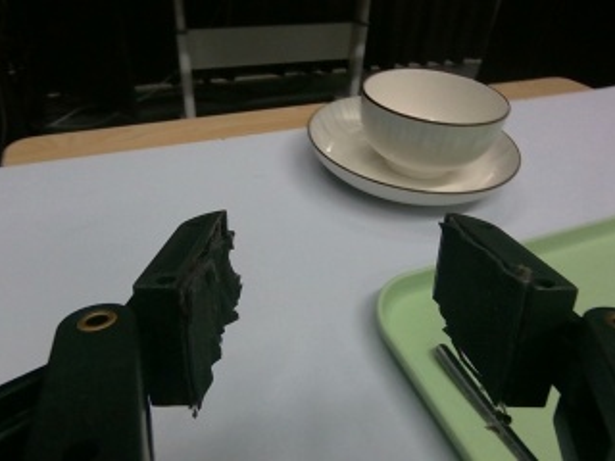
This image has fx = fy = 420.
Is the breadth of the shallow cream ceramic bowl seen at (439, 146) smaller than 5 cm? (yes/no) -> No.
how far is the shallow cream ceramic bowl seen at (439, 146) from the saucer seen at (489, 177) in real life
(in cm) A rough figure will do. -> ~7 cm.
